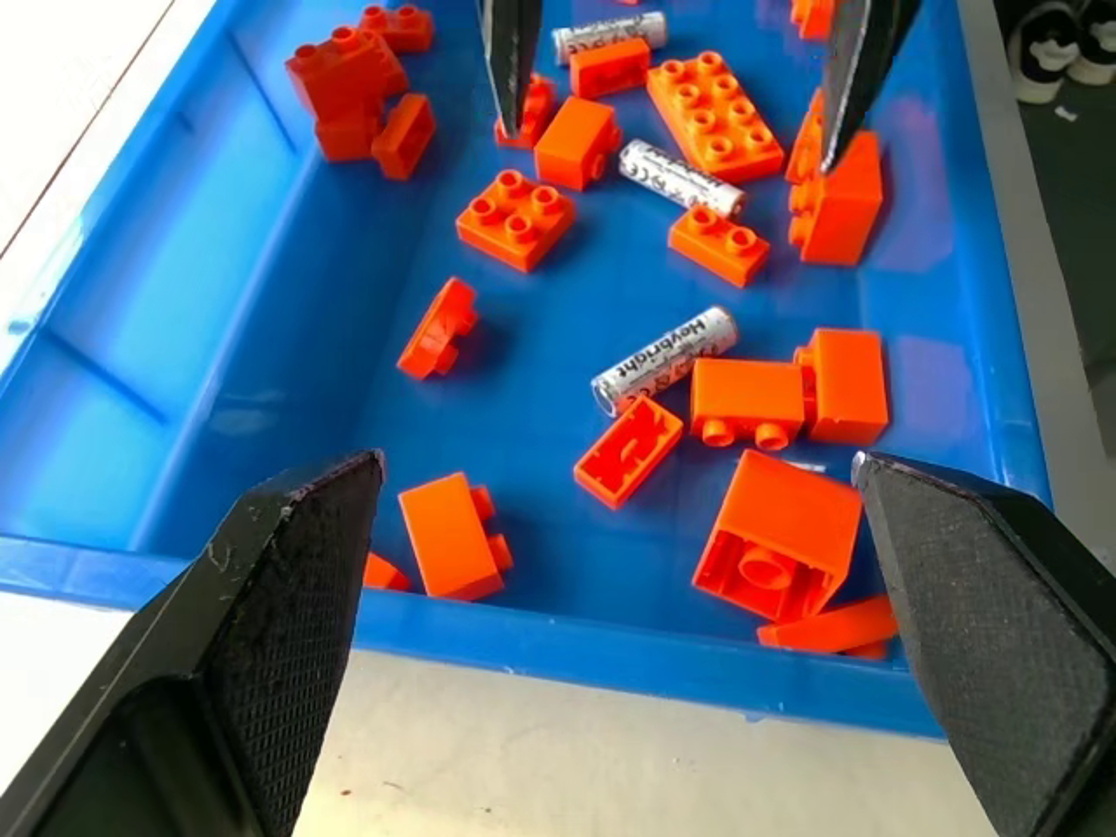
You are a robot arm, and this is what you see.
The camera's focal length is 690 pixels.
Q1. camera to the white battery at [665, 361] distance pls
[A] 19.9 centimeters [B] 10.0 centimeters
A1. A

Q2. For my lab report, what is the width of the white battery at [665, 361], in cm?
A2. 1.3 centimeters

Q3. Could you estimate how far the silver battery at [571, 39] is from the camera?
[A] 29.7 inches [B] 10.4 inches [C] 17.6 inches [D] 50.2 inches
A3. B

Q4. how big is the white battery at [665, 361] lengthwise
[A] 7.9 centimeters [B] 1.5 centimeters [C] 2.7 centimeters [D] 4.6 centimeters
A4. D

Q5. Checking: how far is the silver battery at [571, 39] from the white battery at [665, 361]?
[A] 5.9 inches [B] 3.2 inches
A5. A

